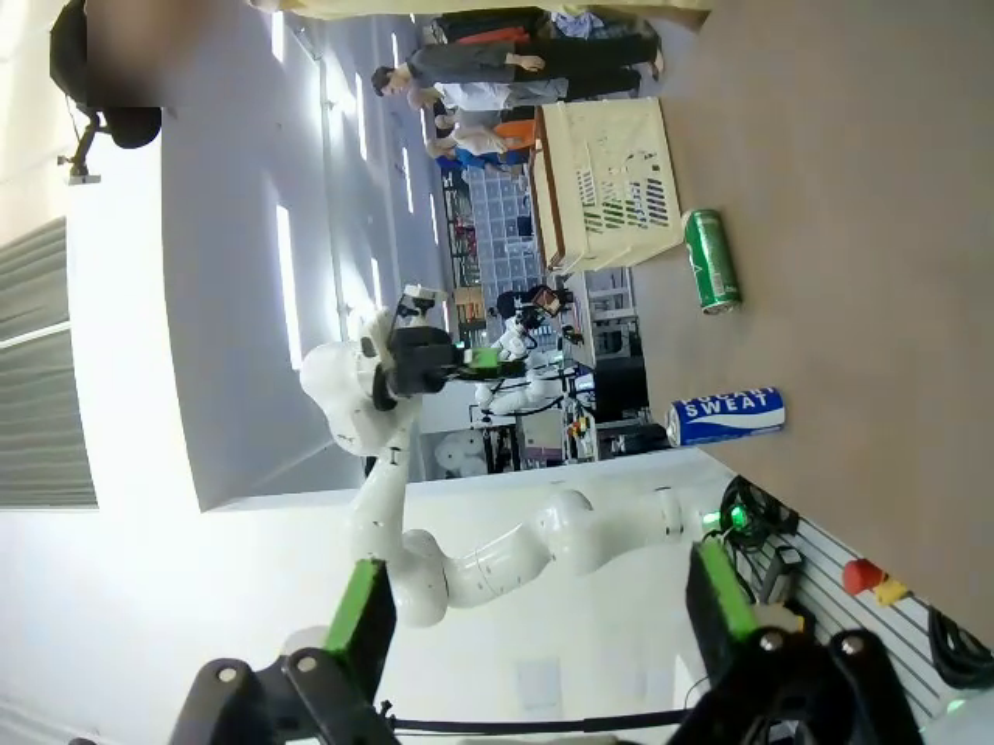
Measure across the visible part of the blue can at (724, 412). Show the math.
Actual size ≈ 4.6 cm
Opposite edges: (722, 395), (729, 438)
Size in pixels = √((729 − 722)² + (438 − 395)²) = 44 px
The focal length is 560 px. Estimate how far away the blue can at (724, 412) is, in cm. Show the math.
Distance = focal length × actual size ÷ size in pixels = 560 × 4.6 ÷ 44 = 58.5 cm
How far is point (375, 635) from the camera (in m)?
0.11
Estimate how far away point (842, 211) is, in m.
0.38
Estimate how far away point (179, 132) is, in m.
2.31
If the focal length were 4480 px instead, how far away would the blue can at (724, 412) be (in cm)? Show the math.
Distance = focal length × actual size ÷ size in pixels = 4480 × 4.6 ÷ 44 = 468.4 cm
